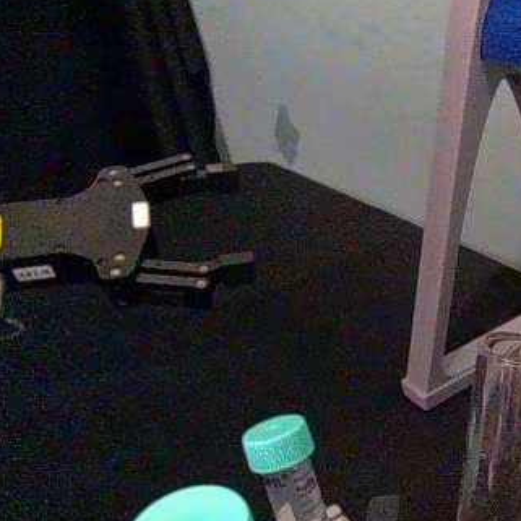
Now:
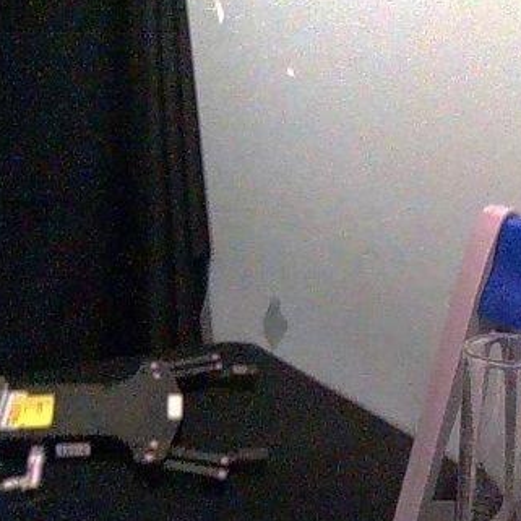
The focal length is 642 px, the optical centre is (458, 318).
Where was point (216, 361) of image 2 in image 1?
[188, 161]
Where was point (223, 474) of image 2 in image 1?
[202, 283]
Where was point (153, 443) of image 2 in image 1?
[119, 257]
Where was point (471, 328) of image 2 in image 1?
[474, 77]
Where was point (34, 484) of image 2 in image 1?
out of view
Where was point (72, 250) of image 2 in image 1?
[59, 80]
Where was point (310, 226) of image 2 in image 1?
[300, 8]
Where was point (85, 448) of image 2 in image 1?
[47, 270]
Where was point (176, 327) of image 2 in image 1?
[189, 154]
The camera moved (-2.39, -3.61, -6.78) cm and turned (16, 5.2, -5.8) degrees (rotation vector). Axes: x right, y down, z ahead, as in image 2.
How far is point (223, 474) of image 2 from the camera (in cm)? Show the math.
In image 1: (202, 283)
Lens distortion: small
Without the rotation = (202, 283) rotated by (-16, -5.2, 5.8) degrees = (122, 436)
Disparity in x = 122 - 223 = -101 px
Pixels from centre = 122 - 458 = -336 px
Depth = (focal length * move right - pixels from centre * move ahead) / disparity = (642 * (-2.39) - (-336) * (-6.78)) / (-101) = (-1534.38 - 2278.08) / (-101) = -3812.46 / (-101) = 37.7 cm
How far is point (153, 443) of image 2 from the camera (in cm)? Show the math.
In image 1: (119, 257)
Lens distortion: small
Without the rotation = (119, 257) rotated by (-16, -5.2, 5.8) degrees = (38, 400)
Disparity in x = 38 - 153 = -115 px
Pixels from centre = 38 - 458 = -420 px
Depth = (focal length * move right - pixels from centre * move ahead) / disparity = (642 * (-2.39) - (-420) * (-6.78)) / (-115) = (-1534.38 - 2847.6) / (-115) = -4381.98 / (-115) = 38.1 cm
